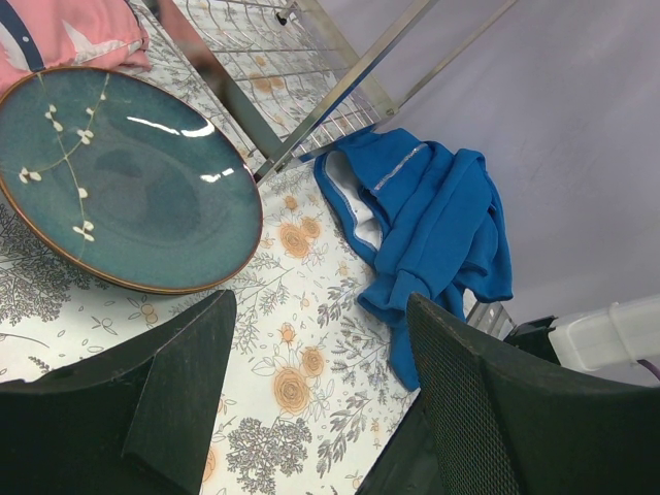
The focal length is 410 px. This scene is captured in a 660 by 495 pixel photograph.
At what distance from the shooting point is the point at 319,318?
43.7 cm

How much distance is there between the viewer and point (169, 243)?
1.089ft

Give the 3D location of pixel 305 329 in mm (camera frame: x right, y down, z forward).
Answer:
(-17, 80, 416)

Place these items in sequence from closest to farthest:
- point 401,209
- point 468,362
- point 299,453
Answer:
1. point 468,362
2. point 299,453
3. point 401,209

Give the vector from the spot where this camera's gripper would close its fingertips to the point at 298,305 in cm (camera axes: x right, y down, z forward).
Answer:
(-2.3, 3.9, 27.5)

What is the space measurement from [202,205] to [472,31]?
0.56 meters

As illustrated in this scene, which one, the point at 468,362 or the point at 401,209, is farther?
the point at 401,209

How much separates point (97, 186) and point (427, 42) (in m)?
0.61

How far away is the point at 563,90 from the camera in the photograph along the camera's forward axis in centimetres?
62.2

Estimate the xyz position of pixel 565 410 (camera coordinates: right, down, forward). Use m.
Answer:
(0.031, 0.020, 0.051)

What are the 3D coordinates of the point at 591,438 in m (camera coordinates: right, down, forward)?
(0.034, 0.024, 0.051)

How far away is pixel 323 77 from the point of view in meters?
0.74

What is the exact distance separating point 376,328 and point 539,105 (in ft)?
1.50

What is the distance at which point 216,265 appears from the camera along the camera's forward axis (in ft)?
1.11

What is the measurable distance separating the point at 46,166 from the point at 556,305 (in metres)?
0.79

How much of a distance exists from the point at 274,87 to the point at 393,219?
26.9 centimetres

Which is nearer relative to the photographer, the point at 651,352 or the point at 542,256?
the point at 651,352

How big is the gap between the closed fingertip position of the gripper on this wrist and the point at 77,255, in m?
0.19

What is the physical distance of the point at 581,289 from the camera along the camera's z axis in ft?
2.31

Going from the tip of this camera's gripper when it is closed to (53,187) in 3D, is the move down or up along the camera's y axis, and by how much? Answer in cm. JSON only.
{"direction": "up", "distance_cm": 6.3}

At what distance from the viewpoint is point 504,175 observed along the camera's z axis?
27.76 inches

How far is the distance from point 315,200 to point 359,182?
8.8 centimetres

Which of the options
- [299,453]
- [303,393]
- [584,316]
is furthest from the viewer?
[584,316]

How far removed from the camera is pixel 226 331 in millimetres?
138

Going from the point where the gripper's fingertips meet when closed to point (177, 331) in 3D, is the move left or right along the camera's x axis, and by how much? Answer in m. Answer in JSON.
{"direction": "left", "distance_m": 0.035}

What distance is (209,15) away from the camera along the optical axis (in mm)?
580

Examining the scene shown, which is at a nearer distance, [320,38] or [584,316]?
[584,316]
